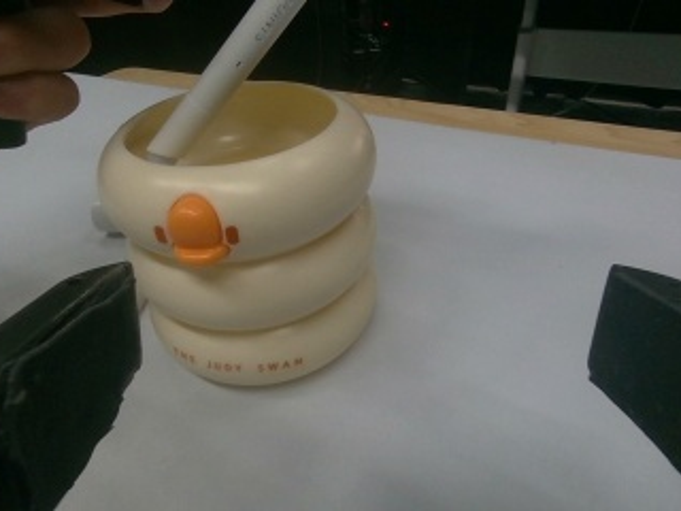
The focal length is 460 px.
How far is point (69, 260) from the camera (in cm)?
27.6
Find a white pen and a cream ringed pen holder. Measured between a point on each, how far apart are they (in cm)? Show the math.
White pen: at (203, 105), depth ≈ 15.2 cm
Cream ringed pen holder: at (245, 222), depth ≈ 13.8 cm
Offset across the image ≈ 4.3 cm
Depth offset = 15.2 - 13.8 = 1.4 cm
Straight-line distance = sqrt(offset across the image^2 + depth offset^2) = sqrt(4.3^2 + 1.4^2) = 4.5 cm
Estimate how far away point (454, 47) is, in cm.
163.6
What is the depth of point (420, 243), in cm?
26.2
